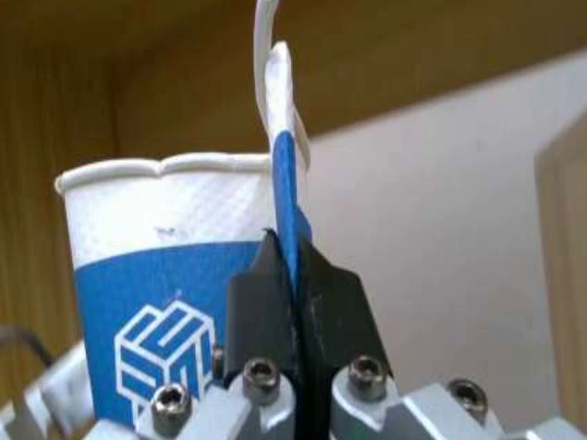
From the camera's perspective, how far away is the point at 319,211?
994 mm

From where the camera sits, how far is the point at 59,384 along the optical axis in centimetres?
21.4

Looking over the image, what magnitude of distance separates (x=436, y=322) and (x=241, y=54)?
544 millimetres

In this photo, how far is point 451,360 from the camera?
2.969 feet

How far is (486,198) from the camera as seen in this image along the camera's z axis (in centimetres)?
87.3

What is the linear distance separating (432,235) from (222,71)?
474 millimetres

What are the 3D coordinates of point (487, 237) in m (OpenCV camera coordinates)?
(0.359, 0.026, 0.874)

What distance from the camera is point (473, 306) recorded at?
2.911ft

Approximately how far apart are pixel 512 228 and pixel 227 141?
20.94 inches

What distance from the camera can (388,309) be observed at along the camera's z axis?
94.8 centimetres

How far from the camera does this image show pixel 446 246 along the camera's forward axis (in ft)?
2.960

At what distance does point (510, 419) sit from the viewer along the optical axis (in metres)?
0.861

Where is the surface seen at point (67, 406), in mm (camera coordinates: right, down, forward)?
(-113, 70, 210)

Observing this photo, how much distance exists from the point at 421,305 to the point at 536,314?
0.196m

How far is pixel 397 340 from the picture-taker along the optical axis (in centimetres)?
94.3

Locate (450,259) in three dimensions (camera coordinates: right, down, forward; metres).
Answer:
(0.302, 0.059, 0.901)
